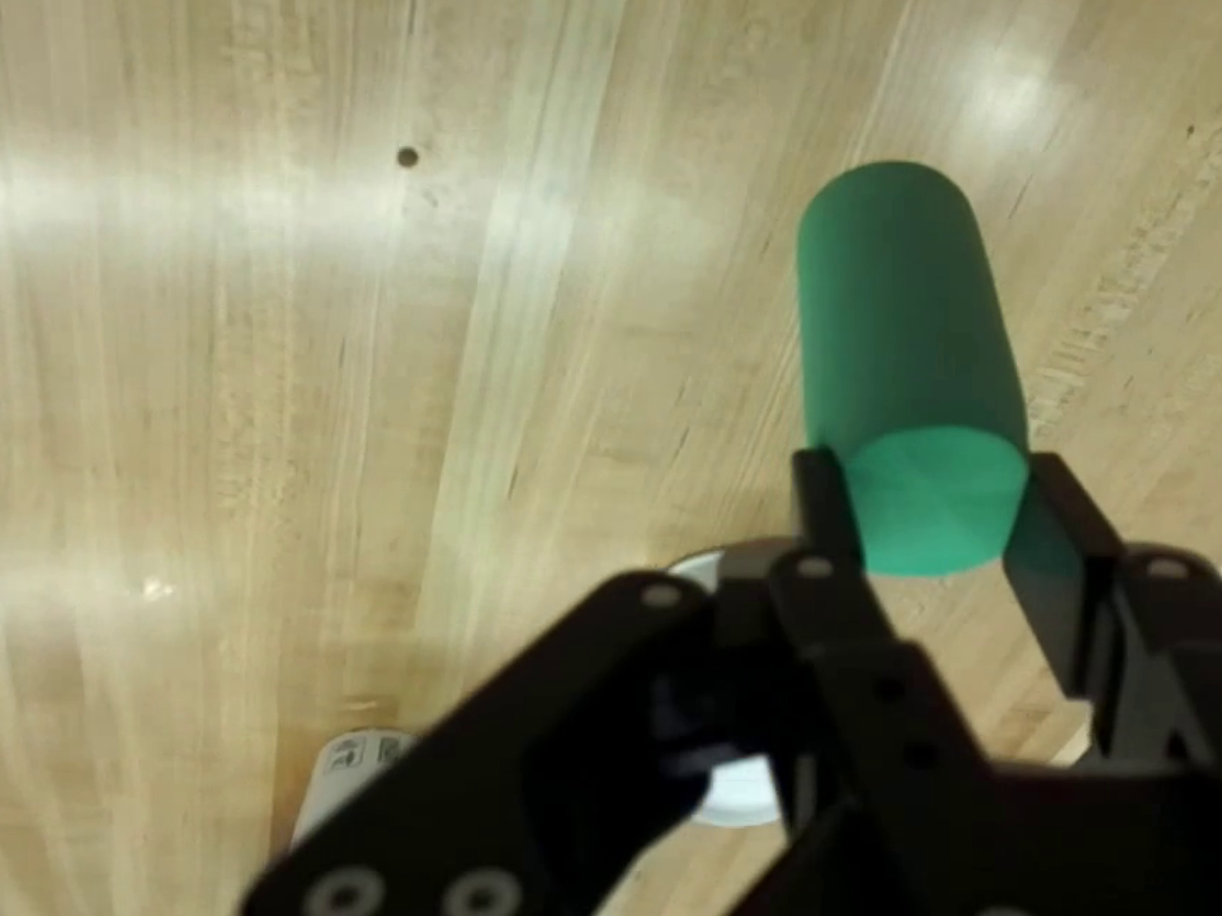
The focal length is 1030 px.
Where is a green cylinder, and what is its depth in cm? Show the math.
Position in the image: (912, 387)
Endpoints: (803, 390), (1010, 348)
Size in the image = √((1010 − 803)² + (390 − 348)²) = 211 px
True size ≈ 3.6 cm
Depth = focal length × true size / size in the image = 1030 × 3.6 / 211 = 17.6 cm
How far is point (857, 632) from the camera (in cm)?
11.1
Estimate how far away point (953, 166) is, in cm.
34.6
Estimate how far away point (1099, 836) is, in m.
0.09
